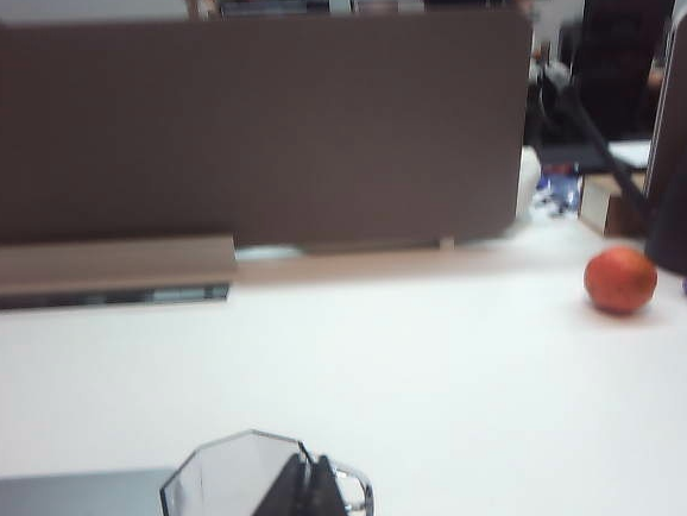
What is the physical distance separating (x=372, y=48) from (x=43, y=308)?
20.94 inches

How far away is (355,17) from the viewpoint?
666 millimetres

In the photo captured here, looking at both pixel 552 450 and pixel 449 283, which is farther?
pixel 449 283

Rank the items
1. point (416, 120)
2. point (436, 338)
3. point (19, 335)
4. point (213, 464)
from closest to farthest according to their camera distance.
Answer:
point (213, 464), point (436, 338), point (19, 335), point (416, 120)

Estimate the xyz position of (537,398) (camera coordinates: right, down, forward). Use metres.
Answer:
(0.176, 0.128, 0.484)

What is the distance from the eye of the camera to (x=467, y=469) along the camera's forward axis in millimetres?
411

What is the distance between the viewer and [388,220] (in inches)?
31.05

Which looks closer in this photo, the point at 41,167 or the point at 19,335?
the point at 19,335

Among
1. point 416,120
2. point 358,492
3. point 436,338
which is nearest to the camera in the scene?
point 358,492

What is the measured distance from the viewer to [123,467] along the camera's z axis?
1.424 ft

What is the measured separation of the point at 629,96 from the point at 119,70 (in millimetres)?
2853

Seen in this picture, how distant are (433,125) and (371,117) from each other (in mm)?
84

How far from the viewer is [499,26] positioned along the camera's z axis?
2.212 feet

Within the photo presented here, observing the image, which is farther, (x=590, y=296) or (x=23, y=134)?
(x=23, y=134)

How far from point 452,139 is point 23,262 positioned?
62.0 centimetres

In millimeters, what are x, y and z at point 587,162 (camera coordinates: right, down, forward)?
(478, -187, 1049)

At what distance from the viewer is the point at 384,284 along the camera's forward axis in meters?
0.722

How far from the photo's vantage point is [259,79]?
2.285 feet

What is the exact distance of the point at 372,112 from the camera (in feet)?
2.353

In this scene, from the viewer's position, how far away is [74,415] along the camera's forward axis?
0.499m

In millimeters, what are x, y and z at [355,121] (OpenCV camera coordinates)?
(17, -181, 723)

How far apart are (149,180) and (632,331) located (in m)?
0.635

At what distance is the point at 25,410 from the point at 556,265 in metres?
0.652
